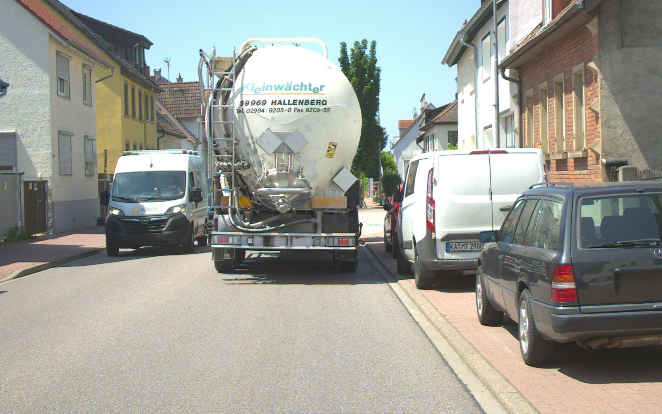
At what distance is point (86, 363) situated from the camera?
1012cm

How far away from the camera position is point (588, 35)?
76.2ft

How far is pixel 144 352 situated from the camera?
10.8m

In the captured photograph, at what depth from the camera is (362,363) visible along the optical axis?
33.9 ft

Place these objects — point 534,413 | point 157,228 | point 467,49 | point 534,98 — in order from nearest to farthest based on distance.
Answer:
point 534,413 < point 157,228 < point 534,98 < point 467,49

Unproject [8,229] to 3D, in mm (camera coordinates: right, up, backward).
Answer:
(-8735, -738, -32261)

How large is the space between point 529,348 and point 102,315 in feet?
20.0

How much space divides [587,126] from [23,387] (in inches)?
656

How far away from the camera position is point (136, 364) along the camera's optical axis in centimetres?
1015

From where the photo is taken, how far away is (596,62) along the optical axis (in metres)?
22.6

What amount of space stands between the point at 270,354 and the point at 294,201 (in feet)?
24.1

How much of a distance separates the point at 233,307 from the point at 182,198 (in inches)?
544

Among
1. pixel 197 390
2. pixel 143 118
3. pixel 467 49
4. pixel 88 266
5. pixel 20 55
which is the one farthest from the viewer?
pixel 143 118

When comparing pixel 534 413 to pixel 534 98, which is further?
pixel 534 98

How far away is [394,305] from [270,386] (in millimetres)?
6235

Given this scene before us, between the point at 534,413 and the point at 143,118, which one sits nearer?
the point at 534,413

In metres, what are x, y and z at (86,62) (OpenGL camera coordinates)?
(-9.01, 5.18, -43.87)

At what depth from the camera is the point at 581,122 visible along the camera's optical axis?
24.2m

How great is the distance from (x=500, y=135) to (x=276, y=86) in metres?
20.7

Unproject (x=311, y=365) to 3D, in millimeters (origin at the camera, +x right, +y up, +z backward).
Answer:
(-154, -1393, -10206)

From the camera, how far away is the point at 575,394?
8.44m

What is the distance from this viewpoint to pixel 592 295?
855 centimetres

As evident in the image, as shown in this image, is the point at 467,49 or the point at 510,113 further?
the point at 467,49
